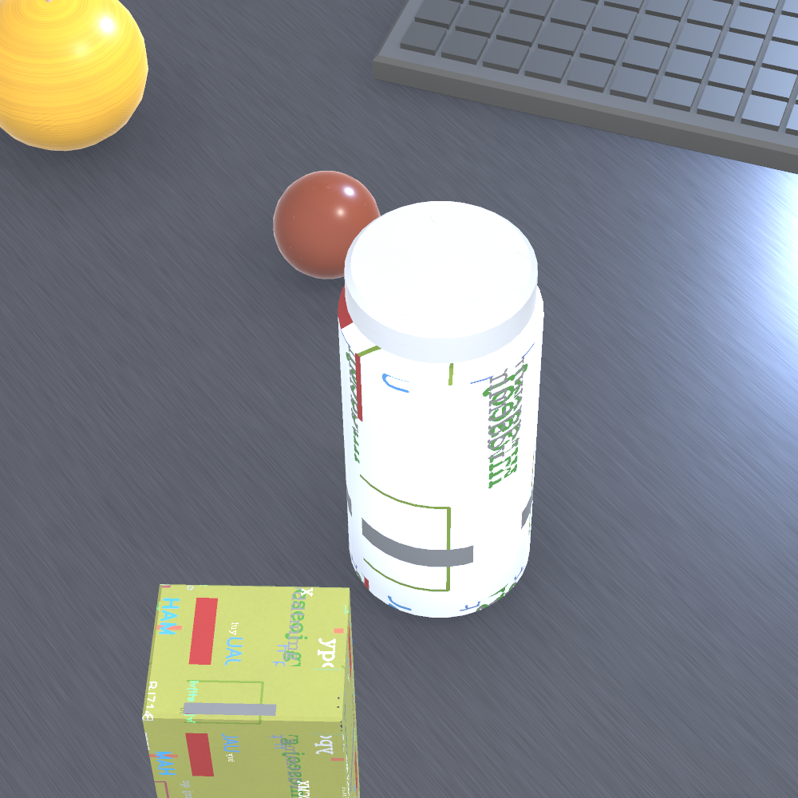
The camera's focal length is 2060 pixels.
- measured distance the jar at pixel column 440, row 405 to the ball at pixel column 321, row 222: 18.8 cm
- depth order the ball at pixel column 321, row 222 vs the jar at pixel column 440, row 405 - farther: The ball
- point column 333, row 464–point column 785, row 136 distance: 24.8 cm
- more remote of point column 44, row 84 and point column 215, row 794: Point column 44, row 84
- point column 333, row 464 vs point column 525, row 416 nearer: Point column 525, row 416
